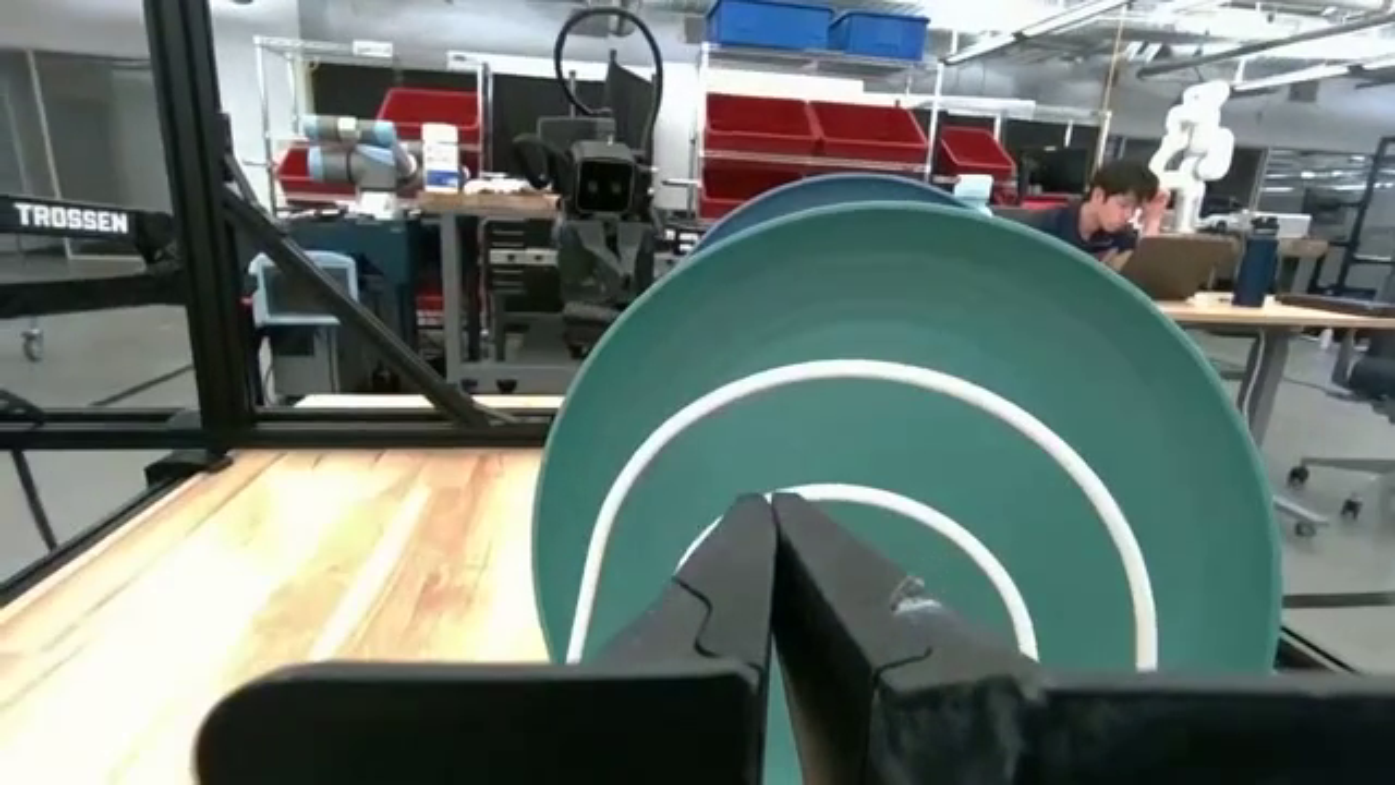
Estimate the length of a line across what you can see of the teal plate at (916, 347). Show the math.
Physical size ≈ 22.3 cm
Edges: (553, 429), (1251, 438)
Size in pixels = sqrt((1251 - 553)^2 + (438 - 429)^2) = 698 px
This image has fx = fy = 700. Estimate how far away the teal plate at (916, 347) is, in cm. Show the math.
Depth = focal length * physical size / size in pixels = 700 * 22.3 / 698 = 22.4 cm
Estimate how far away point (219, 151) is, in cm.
58.9
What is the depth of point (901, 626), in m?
0.06
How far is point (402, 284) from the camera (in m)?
2.33
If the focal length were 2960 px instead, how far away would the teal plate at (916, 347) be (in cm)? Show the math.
Depth = focal length * physical size / size in pixels = 2960 * 22.3 / 698 = 94.6 cm
